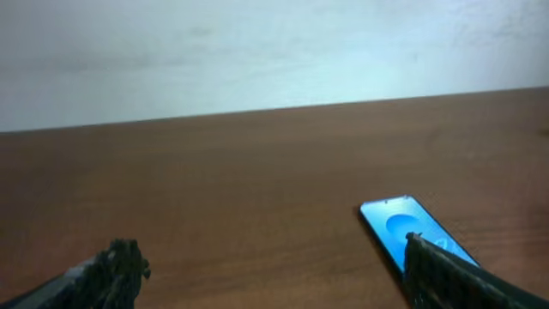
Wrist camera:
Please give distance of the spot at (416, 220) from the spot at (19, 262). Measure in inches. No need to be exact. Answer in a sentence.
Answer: The spot at (416, 220) and the spot at (19, 262) are 17 in apart.
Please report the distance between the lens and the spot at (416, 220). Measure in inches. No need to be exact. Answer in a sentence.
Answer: The distance from the camera to the spot at (416, 220) comes out to 13 in.
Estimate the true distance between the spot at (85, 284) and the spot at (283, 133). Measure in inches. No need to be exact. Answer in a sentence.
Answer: The Euclidean distance from the spot at (85, 284) to the spot at (283, 133) measures 19 in.
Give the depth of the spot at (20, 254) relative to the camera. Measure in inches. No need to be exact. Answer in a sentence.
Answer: The range from the camera to the spot at (20, 254) is 12 in.
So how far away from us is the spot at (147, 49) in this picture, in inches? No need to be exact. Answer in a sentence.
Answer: From the look of it, the spot at (147, 49) is 21 in from the camera.
